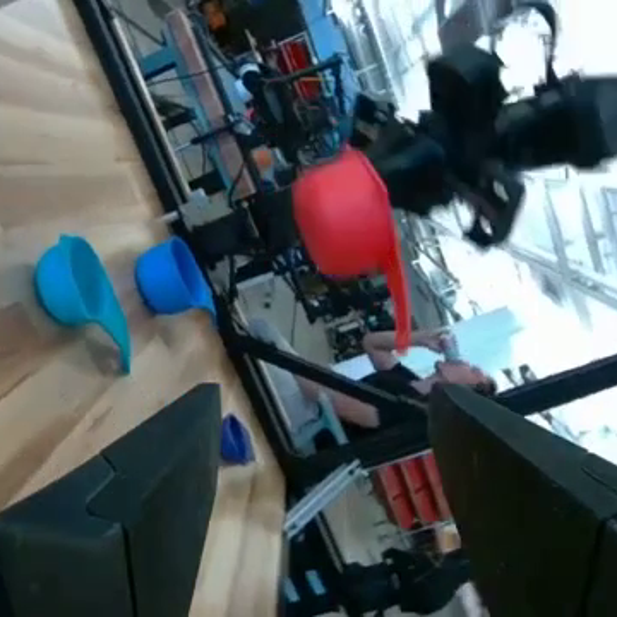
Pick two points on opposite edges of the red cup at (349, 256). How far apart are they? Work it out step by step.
Real size ~ 5.6 cm
Endpoints: (316, 264), (399, 244)
Size in pixels = sqrt((399 - 316)**2 + (264 - 244)**2) = 85 px
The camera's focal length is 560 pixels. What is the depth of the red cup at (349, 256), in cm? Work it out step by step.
Distance = focal length * real size / size in pixels = 560 * 5.6 / 85 = 36.9 cm
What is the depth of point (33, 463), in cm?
30.8
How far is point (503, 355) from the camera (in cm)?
424.9
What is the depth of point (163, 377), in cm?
52.7
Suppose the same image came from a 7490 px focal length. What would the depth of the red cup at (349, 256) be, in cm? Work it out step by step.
Distance = focal length * real size / size in pixels = 7490 * 5.6 / 85 = 493.5 cm
